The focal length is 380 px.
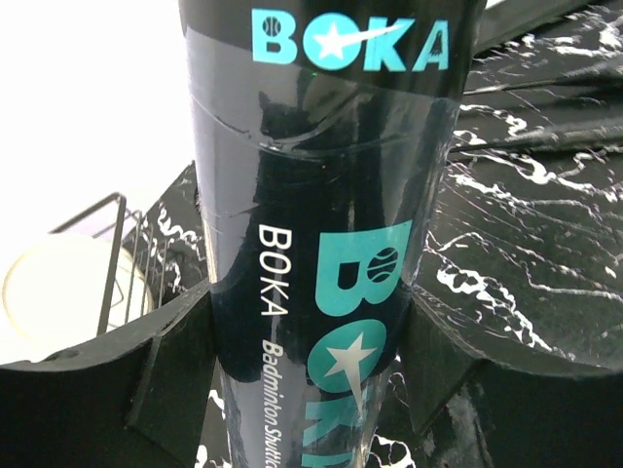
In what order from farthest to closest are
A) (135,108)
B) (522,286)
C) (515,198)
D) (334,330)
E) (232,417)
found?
(135,108), (515,198), (522,286), (232,417), (334,330)

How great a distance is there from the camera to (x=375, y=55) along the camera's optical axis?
0.07m

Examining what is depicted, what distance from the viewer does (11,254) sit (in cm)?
42.1

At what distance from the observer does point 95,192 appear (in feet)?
1.99

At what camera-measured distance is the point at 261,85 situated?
0.233 ft

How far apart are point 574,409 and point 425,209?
56 mm

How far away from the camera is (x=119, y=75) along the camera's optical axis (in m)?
0.56

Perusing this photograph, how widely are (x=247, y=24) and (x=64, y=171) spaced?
618 mm

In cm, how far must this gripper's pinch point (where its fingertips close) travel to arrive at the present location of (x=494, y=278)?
24.3

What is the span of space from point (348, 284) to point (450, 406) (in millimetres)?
35

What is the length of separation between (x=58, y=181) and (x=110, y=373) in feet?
2.04

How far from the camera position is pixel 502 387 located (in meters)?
0.06

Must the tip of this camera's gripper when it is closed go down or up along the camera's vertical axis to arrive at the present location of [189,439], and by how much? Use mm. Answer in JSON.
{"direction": "down", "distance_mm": 35}

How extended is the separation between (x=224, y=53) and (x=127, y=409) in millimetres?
68

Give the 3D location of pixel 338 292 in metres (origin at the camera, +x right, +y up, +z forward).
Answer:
(0.006, -0.014, 0.093)

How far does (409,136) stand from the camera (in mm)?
79

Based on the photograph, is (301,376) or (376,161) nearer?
(376,161)

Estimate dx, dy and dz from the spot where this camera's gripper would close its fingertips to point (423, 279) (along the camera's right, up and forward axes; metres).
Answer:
(0.108, -0.021, 0.214)

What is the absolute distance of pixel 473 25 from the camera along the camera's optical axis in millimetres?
75

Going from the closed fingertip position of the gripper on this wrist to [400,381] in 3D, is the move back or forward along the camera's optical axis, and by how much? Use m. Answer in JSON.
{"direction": "forward", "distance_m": 0.177}

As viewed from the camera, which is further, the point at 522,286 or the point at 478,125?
the point at 478,125

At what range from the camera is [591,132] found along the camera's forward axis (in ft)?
1.09

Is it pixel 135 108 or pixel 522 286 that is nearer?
pixel 522 286

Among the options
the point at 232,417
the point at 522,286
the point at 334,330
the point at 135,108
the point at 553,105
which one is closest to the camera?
the point at 334,330

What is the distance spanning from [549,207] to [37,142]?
63.9 cm

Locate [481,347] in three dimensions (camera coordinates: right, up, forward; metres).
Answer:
(0.036, -0.024, 0.081)

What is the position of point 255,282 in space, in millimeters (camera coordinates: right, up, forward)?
(-14, -11, 94)
